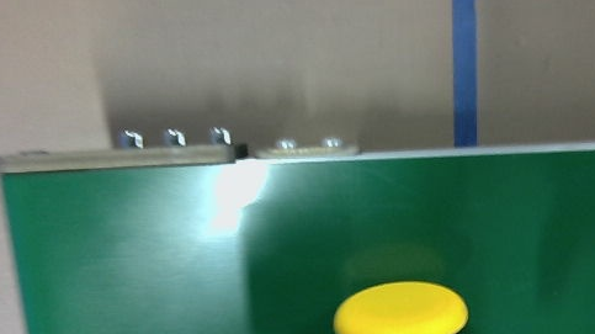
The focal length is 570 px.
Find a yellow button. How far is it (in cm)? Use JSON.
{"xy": [399, 319], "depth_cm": 17.2}
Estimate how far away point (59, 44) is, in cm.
24.2
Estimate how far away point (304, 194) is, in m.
0.183
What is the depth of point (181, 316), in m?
0.190
